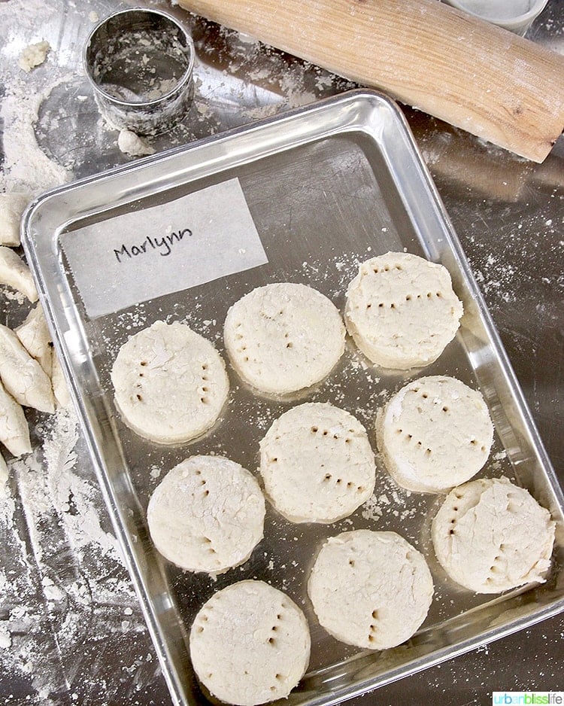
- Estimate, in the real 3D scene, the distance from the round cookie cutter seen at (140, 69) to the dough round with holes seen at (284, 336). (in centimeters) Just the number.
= 21.3
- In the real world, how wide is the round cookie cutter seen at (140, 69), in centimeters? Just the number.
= 6.8
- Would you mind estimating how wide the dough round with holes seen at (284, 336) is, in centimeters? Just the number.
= 7.2
